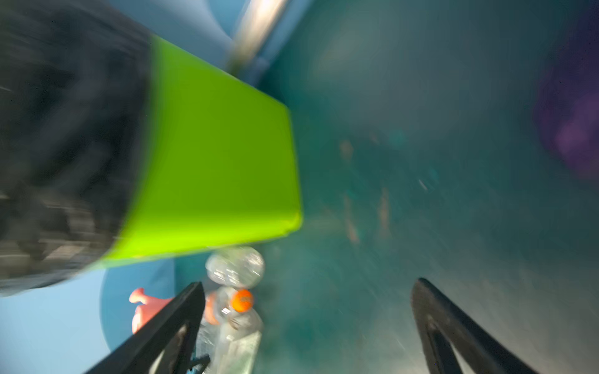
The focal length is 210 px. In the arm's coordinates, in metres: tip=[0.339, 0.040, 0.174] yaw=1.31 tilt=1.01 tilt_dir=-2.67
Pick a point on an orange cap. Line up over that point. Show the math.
Orange cap: pixel (242, 300)
Spot straight below the gripper: (422, 252)
Offset right in the picture ≈ -0.287 m
Offset up in the picture ≈ -0.097 m
Picture right, in the arm's axes = (cos(yaw), sin(yaw)) = (cos(1.31), sin(1.31)) = (0.258, 0.966)
Picture up, in the arm's axes = (-sin(yaw), cos(yaw)) = (-0.966, 0.258)
Move = offset right · picture right + offset up · picture up = -0.287 · (0.258, 0.966) + (-0.097) · (-0.966, 0.258) = (0.020, -0.302) m
New position = tip + move = (0.339, 0.040) + (0.020, -0.302) = (0.359, -0.262) m
Length of the move = √(0.020² + (-0.302)²) = 0.303 m
Lined up before the move (within 0.02 m)? 0.303 ≥ 0.02, so no
